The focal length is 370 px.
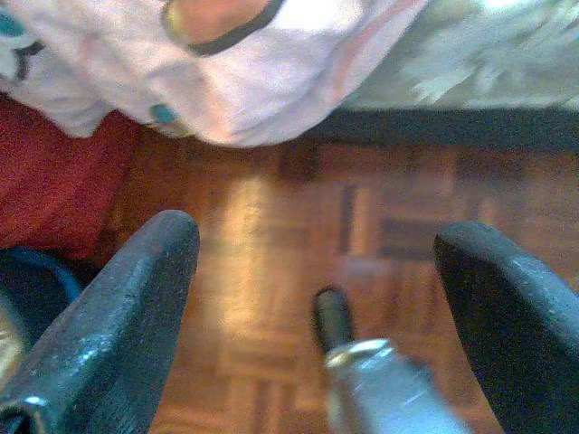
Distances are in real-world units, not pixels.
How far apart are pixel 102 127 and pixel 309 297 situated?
451mm

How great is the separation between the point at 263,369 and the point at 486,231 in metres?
0.66

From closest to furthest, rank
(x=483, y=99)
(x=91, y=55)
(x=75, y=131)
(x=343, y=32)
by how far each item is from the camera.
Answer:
(x=343, y=32), (x=91, y=55), (x=483, y=99), (x=75, y=131)

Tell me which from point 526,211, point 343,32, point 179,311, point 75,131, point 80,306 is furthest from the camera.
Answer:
point 526,211

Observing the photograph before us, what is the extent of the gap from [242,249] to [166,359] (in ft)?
1.99

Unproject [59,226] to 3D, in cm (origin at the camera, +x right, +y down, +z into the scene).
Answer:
(-36.7, 1.6, 58.1)

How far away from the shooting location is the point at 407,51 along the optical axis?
0.33 metres

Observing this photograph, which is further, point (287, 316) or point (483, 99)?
point (287, 316)

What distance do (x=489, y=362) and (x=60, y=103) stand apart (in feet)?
1.63

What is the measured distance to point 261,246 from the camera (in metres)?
0.68

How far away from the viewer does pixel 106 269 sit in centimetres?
6.9

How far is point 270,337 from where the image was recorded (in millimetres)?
674

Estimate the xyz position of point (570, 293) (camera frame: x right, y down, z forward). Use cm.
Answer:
(4.9, 1.3, 6.2)

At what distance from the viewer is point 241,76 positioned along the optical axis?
293mm

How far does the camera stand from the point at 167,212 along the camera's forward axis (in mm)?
97

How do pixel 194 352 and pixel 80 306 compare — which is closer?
pixel 80 306

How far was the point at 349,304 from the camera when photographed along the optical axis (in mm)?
659

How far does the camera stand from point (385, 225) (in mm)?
657

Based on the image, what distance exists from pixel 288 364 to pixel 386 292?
224 millimetres

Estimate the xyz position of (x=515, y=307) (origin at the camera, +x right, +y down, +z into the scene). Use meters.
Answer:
(0.042, 0.017, 0.066)

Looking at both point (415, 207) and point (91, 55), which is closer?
point (91, 55)

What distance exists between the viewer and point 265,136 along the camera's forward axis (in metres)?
0.39

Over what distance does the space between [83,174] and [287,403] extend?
532 mm
